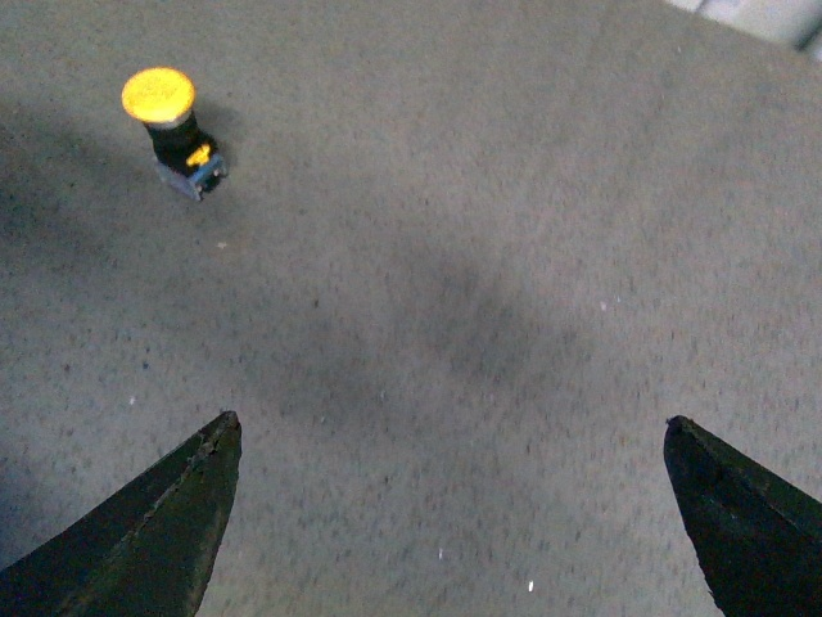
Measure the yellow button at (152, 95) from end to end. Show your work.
Actual size ≈ 3.7 cm
Edge pixels: (122, 95), (194, 95)
Size in pixels = 194 − 122 = 72 px
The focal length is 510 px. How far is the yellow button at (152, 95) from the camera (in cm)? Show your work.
Distance from the camera = focal length × actual size / size in pixels = 510 × 3.7 / 72 = 26.2 cm
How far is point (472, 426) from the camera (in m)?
0.283
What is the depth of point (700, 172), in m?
0.386
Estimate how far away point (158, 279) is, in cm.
30.5
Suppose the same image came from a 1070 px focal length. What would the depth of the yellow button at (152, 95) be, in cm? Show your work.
Distance from the camera = focal length × actual size / size in pixels = 1070 × 3.7 / 72 = 55.0 cm
